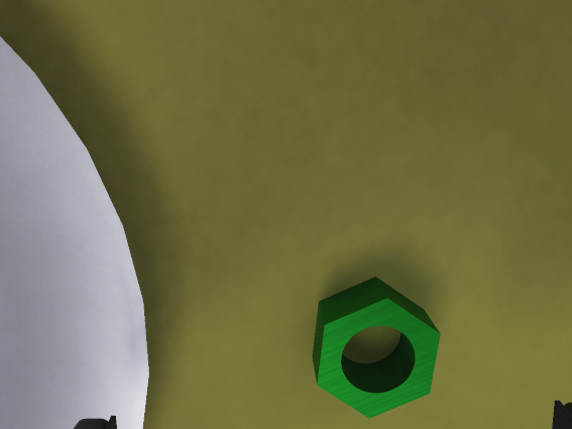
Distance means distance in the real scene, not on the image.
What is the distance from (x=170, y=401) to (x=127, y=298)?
0.038 metres

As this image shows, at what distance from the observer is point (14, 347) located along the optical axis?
0.129 m

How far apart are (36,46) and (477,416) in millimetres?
137

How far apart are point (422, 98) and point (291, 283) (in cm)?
5.2

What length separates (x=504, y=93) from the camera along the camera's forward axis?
0.420ft

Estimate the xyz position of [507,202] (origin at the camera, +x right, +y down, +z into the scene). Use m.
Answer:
(0.051, -0.003, 0.134)

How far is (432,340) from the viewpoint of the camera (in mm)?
127

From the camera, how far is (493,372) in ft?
0.475

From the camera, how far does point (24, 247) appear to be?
0.120 metres

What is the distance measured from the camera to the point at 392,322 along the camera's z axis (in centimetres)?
12.5

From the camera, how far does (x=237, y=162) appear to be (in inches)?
5.09

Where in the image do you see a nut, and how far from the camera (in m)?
[385,373], 0.136 m

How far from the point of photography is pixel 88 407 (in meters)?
0.128

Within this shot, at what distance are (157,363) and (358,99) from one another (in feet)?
0.261

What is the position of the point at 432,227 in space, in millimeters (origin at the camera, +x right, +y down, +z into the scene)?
(34, 3, 135)
